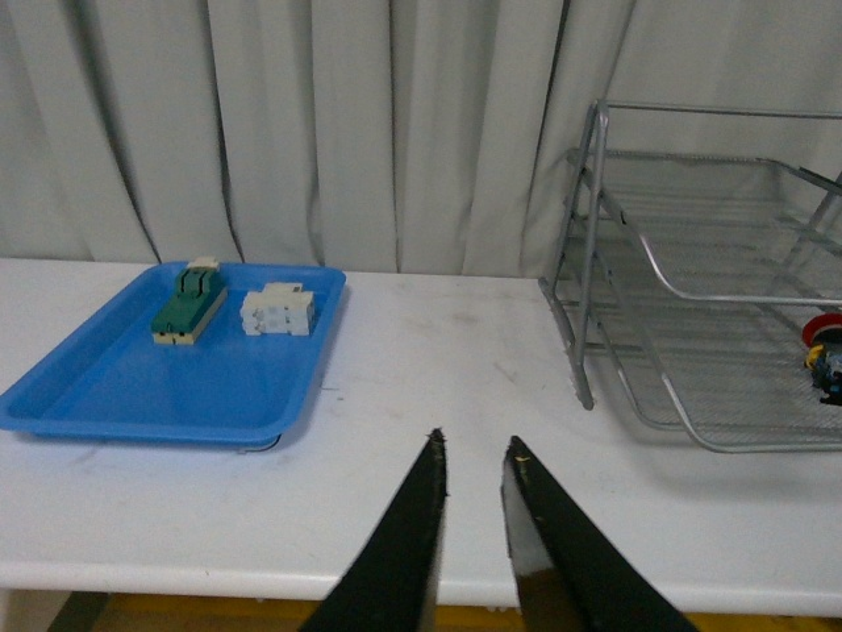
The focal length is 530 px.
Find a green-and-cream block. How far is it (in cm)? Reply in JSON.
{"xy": [183, 302], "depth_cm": 60.6}
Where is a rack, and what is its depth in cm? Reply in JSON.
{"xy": [592, 263], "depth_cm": 52.5}
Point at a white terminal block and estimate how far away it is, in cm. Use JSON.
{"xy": [276, 310], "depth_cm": 59.5}
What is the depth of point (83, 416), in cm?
48.3
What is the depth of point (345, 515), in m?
0.40
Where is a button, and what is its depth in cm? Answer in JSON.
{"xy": [826, 349], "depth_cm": 38.2}
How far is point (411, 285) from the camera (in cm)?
73.5
